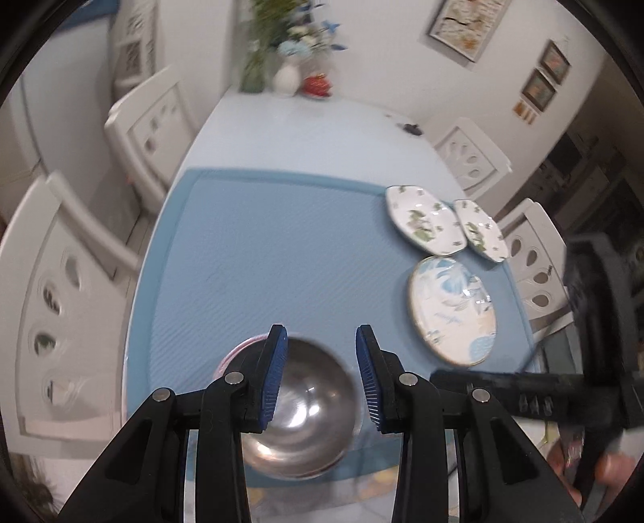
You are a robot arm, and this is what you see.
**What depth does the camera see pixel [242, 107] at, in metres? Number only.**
0.601

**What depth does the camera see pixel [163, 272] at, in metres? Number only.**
0.288

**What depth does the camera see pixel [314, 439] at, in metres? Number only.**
0.183

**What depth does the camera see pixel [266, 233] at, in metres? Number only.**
0.363

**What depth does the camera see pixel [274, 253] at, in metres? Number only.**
0.349

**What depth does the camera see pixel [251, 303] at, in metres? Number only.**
0.301

